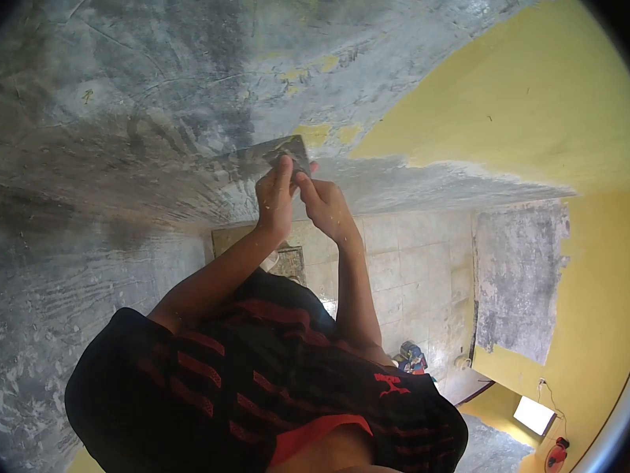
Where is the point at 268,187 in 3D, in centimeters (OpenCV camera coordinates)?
(-7.5, -8.1, 38.6)

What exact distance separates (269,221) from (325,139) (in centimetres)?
17.0

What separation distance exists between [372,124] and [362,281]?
264mm

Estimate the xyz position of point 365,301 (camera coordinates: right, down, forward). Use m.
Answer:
(0.092, 0.116, 0.421)

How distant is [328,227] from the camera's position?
39.6 centimetres

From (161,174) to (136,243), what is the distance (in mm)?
463

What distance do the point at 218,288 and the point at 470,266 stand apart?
3.218 m

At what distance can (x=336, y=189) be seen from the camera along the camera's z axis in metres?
0.408

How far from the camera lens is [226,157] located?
1.350ft

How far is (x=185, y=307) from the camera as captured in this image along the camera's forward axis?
34.4 cm

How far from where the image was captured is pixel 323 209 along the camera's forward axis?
0.392m

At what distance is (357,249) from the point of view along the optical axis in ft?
1.339

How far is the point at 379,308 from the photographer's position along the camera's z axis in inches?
96.00

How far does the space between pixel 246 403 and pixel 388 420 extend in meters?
0.135

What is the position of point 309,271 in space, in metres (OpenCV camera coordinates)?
(-0.051, 0.335, 2.305)

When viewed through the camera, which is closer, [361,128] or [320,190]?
[361,128]

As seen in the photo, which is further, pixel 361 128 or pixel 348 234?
pixel 348 234

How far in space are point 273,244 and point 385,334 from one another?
2513mm

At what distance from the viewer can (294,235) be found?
2.175 m

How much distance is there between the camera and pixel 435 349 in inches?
100.75
